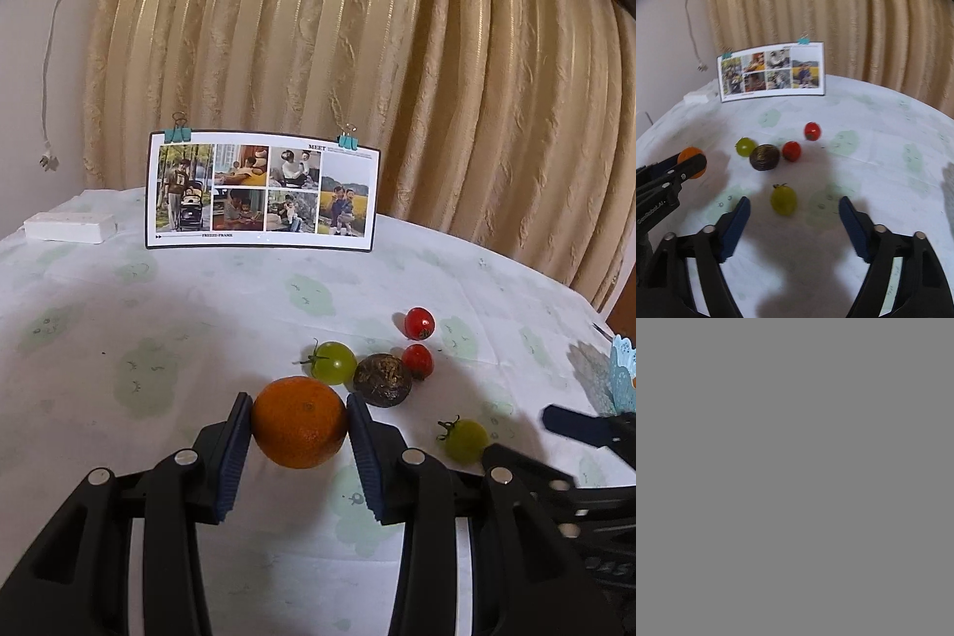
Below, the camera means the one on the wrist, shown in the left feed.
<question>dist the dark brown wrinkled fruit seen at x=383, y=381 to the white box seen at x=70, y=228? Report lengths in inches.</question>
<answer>16.7</answer>
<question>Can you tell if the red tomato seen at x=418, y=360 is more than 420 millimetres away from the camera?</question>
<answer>Nope.</answer>
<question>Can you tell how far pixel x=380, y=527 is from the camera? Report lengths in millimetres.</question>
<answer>126</answer>
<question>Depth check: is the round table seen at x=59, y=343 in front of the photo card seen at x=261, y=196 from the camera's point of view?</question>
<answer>Yep.</answer>
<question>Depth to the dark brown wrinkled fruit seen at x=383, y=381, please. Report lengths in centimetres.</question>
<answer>18.7</answer>
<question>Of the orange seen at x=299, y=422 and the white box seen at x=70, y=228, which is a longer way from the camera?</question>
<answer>white box</answer>
